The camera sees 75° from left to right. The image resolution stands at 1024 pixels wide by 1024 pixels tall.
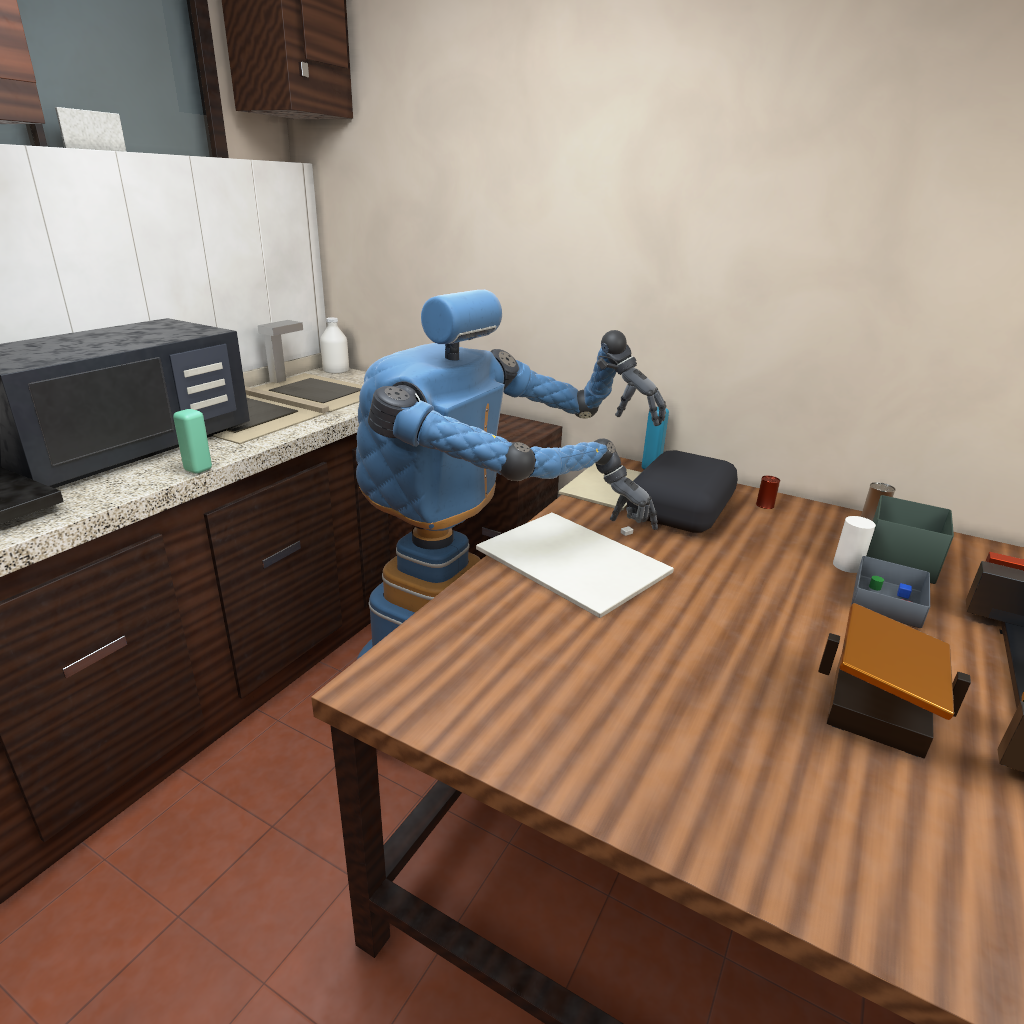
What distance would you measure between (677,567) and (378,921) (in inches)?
43.57

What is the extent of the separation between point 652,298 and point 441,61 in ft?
3.470

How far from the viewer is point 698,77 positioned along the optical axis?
6.055 ft

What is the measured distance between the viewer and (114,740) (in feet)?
5.891

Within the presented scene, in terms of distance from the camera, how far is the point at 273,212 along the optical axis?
2.488 meters

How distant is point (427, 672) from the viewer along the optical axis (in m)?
1.307

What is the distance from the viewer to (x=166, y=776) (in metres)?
2.002

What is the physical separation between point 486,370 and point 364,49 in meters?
1.373

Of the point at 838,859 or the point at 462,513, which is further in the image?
the point at 462,513

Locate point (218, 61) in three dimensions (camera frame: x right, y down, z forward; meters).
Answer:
(-1.014, -1.557, 2.282)

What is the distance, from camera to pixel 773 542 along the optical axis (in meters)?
1.850

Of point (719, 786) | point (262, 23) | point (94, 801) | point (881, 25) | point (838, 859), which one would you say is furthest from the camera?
point (262, 23)

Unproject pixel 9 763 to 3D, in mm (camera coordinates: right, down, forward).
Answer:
(-1200, 600, 1576)

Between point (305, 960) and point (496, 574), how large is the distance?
1.008m

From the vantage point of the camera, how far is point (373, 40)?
227.6 cm

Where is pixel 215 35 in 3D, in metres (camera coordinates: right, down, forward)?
(-1.011, -1.624, 2.250)

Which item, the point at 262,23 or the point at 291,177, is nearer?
the point at 262,23

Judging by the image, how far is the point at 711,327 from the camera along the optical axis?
207.7 centimetres

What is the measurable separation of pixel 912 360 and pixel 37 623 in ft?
7.698

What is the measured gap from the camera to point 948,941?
0.867 m

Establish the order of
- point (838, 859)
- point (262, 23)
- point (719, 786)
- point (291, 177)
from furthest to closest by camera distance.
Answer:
point (291, 177) → point (262, 23) → point (719, 786) → point (838, 859)

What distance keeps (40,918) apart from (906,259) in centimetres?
277.5

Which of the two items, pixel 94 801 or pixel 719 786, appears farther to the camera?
pixel 94 801
